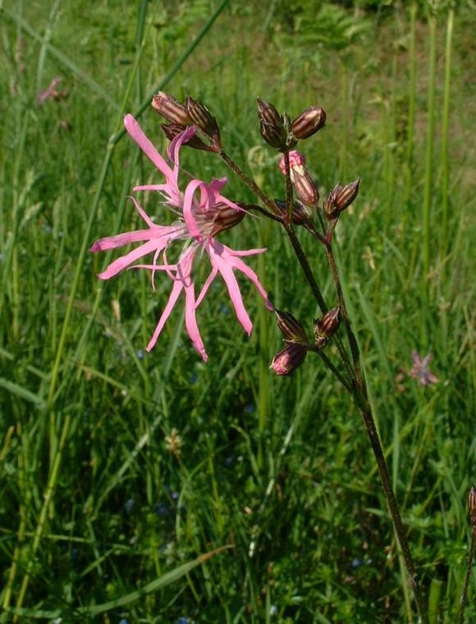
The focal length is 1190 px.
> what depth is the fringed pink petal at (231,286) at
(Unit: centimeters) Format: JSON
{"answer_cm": 18.7}
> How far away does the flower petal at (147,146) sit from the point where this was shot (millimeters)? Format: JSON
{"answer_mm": 188}
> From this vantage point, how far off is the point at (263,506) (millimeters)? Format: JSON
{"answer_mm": 287}
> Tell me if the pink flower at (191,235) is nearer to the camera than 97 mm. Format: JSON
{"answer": false}
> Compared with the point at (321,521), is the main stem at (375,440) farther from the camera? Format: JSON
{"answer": false}
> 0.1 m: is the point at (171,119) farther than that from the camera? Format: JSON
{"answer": true}
